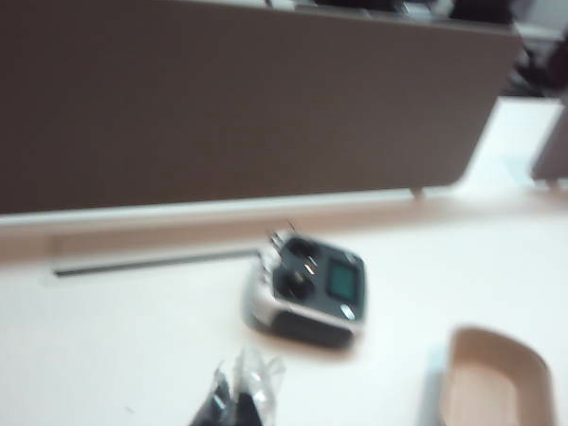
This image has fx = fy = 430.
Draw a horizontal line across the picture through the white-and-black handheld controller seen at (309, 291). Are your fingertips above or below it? below
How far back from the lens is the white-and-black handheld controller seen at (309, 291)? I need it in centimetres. 53.5cm
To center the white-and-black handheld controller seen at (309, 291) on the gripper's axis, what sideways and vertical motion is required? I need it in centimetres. 5.2cm right, 25.2cm down
